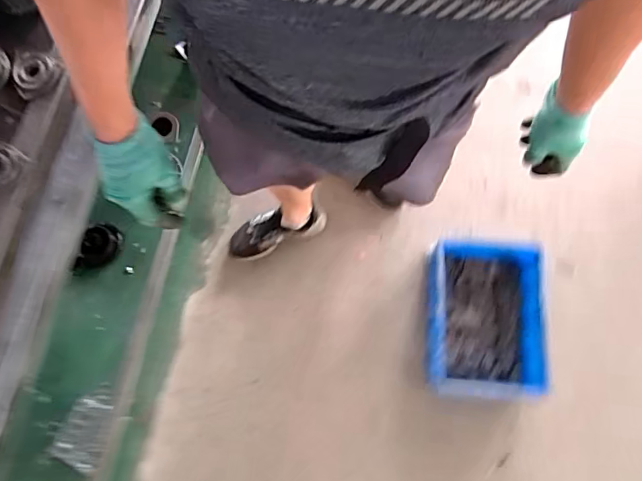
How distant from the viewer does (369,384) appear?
4.482ft

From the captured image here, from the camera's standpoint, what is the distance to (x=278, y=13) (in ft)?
0.948

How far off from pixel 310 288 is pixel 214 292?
0.893 ft

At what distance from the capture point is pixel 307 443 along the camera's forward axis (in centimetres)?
132.4

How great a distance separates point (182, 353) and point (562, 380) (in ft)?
3.439

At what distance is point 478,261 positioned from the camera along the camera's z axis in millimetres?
1398

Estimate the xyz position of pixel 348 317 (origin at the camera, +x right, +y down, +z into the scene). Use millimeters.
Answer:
(81, 220, 1399)

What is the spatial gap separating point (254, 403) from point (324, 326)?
28.1 cm

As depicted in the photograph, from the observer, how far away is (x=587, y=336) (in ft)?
4.495

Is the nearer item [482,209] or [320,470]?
[320,470]

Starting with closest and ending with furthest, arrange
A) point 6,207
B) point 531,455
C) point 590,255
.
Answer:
point 6,207 < point 531,455 < point 590,255

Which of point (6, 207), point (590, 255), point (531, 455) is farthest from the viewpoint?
point (590, 255)

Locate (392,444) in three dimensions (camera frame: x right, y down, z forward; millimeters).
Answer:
(195, 551, 1332)

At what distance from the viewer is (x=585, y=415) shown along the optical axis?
1.325 m

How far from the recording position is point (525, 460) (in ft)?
4.266

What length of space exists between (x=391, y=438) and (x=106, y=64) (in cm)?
119.1

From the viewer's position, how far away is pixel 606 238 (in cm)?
145.0

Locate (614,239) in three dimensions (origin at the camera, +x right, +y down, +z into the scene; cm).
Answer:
(89.1, -0.5, 145.2)

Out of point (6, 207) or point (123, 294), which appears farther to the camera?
point (123, 294)

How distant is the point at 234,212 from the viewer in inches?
56.66

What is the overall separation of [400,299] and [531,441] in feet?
1.657

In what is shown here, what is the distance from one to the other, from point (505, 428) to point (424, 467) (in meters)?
0.244

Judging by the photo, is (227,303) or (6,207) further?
(227,303)
